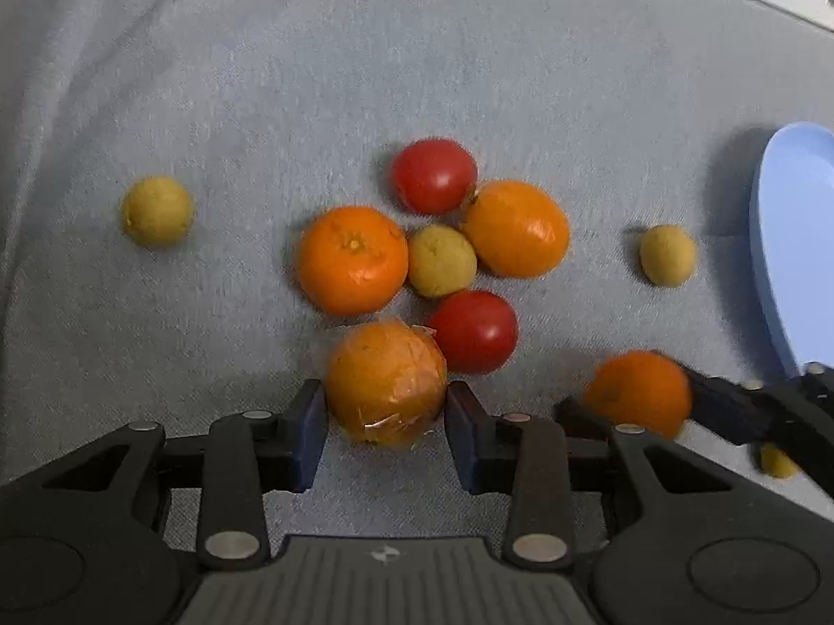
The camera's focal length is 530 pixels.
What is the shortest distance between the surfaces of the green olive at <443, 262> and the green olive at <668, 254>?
Around 8cm.
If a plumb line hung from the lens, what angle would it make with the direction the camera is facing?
Around 17°.
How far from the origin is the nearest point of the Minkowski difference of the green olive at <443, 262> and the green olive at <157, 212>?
Around 8cm.
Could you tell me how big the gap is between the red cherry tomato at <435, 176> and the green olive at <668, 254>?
Around 8cm.
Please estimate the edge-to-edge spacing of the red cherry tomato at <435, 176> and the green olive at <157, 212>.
Around 8cm.
